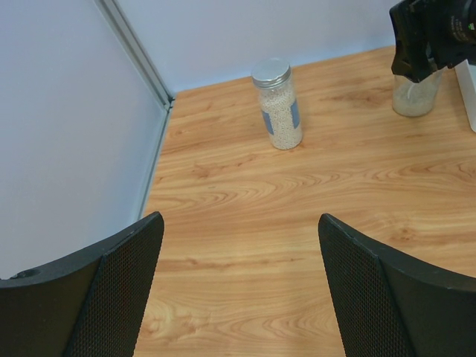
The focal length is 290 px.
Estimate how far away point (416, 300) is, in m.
0.07
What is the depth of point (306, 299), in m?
0.37
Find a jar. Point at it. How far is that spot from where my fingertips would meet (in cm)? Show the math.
Where the fingertips would meet: at (240, 220), depth ≈ 14.9 cm
Jar: at (271, 76), depth ≈ 41.2 cm
Forward = object depth - fingertip depth = 41.2 - 14.9 = 26.3 cm
Right of the fingertips ≈ 4.2 cm
Down from the fingertips ≈ -16.9 cm
Straight-line distance = sqrt(forward^2 + right^2 + down^2) = sqrt(26.3^2 + 4.2^2 + (-16.9)^2) = 31.5 cm
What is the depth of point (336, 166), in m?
0.47
